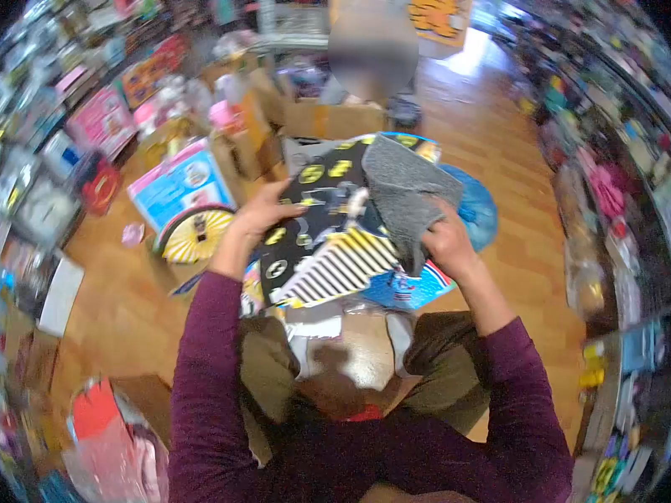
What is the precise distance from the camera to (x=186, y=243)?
839mm

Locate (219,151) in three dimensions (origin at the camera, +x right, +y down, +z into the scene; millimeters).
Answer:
(-416, -362, 813)

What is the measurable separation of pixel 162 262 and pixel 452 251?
933mm

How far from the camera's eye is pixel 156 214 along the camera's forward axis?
2.394 feet

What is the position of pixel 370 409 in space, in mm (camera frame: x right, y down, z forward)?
(102, 453, 633)

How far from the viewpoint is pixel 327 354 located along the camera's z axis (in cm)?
78.2

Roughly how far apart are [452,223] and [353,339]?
0.581 meters

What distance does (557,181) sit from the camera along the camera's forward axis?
38.90 inches

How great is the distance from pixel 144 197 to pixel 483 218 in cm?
120.4

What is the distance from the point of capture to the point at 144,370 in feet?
2.530

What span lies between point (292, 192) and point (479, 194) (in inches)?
33.59

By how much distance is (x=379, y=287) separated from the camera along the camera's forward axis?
87.7 centimetres

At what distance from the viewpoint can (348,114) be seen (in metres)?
0.847

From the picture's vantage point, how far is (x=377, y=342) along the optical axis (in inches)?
31.50

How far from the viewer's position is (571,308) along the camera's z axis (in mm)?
767

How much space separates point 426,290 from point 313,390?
1.640 ft

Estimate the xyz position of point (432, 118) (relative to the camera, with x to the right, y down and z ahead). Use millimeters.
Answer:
(569, -778, 1288)
